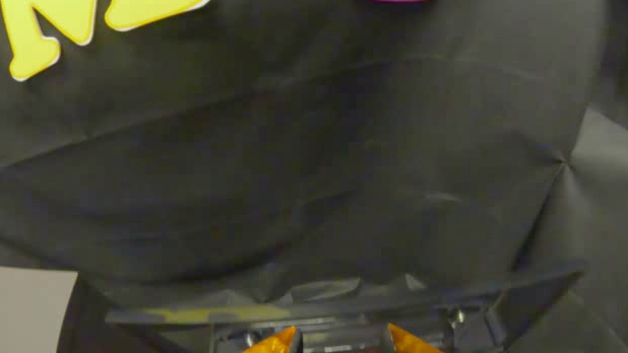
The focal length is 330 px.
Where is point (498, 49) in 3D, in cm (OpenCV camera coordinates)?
(29.2, -25.0, 43.6)

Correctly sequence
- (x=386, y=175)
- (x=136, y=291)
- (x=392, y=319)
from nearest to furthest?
(x=392, y=319) → (x=386, y=175) → (x=136, y=291)

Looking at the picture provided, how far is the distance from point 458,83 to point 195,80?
42.7 cm

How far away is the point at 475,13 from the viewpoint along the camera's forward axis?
407 millimetres

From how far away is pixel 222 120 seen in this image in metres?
0.517

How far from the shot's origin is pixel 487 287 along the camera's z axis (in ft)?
0.579

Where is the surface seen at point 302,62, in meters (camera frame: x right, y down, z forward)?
(-0.021, -0.199, 0.470)

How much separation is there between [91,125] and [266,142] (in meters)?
0.325

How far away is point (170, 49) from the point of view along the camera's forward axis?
401 millimetres

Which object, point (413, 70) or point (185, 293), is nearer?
point (413, 70)

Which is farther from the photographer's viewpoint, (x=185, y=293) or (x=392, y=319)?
(x=185, y=293)

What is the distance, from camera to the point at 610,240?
40.6 cm

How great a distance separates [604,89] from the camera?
384mm

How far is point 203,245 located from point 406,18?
2.226 feet

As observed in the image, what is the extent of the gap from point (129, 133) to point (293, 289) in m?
0.682

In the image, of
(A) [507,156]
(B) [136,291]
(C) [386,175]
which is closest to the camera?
(A) [507,156]

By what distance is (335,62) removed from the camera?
479mm

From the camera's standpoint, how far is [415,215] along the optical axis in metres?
0.748

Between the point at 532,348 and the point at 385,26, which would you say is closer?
the point at 385,26

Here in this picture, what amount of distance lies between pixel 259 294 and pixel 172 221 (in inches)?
16.36

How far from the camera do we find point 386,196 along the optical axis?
712 mm

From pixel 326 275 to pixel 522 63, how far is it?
0.777 m

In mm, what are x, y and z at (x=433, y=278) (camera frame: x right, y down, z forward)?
(333, 328, 836)
